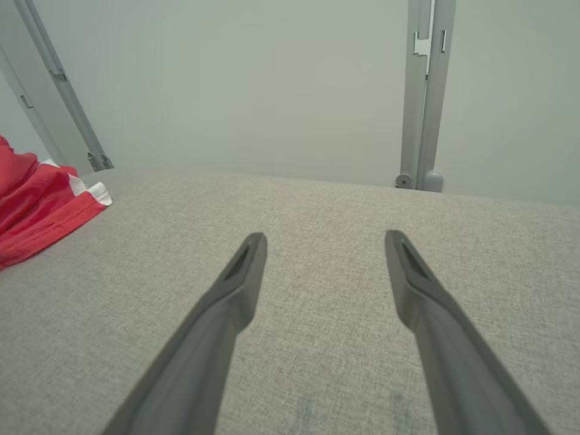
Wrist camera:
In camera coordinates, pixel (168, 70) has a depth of 0.74 m.
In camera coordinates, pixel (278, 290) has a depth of 0.22 m.
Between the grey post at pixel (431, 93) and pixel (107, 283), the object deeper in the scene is the grey post at pixel (431, 93).
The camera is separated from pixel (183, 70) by 0.72 m.
